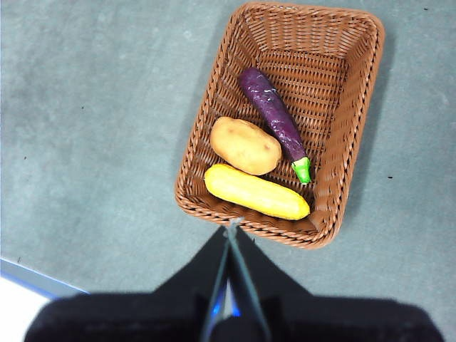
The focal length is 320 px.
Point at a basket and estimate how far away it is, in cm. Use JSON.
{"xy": [311, 85], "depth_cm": 43.8}
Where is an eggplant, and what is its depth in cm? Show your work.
Pixel: (272, 115)
Edges: (246, 69), (310, 172)
Size in pixels = sqrt((310 - 246)^2 + (172 - 69)^2) = 121 px
Actual size ≈ 15.5 cm
Depth = focal length * actual size / size in pixels = 320 * 15.5 / 121 = 41.0 cm
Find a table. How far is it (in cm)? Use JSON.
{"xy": [93, 107], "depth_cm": 50.6}
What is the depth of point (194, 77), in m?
0.48
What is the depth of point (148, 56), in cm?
50.9
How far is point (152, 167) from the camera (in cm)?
46.3
